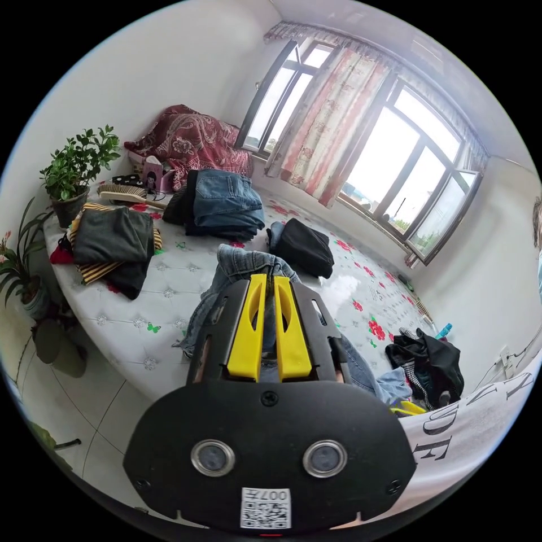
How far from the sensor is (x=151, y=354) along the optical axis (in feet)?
1.026

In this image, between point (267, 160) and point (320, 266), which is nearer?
point (320, 266)

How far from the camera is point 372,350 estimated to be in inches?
26.56

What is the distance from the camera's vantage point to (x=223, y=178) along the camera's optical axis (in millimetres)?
700

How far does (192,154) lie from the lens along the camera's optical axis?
0.955 metres

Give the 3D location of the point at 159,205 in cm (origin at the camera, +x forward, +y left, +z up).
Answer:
(77.9, 70.8, 42.8)

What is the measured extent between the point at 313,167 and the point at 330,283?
5.084ft

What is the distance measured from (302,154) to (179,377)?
2270 mm

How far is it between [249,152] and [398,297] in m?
2.563

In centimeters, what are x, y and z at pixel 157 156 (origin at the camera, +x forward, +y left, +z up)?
(85.8, 94.2, 96.3)

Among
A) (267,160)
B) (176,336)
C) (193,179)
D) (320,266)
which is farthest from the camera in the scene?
(267,160)

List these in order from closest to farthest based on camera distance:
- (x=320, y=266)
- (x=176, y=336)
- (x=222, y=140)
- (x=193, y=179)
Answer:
(x=176, y=336), (x=193, y=179), (x=320, y=266), (x=222, y=140)

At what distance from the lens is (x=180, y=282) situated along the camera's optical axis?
53.2 centimetres

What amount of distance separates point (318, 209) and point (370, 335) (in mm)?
1722

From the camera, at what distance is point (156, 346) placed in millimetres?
338

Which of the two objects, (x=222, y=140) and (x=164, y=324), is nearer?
(x=164, y=324)

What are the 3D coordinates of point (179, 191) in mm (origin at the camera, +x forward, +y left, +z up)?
(785, 573, 504)

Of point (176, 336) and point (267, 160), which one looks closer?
point (176, 336)

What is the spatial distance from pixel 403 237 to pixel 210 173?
284.4 cm

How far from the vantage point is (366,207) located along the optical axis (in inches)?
81.19

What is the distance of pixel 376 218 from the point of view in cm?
205.3

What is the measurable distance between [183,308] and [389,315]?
134.6cm

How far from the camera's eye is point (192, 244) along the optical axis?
70.4 centimetres
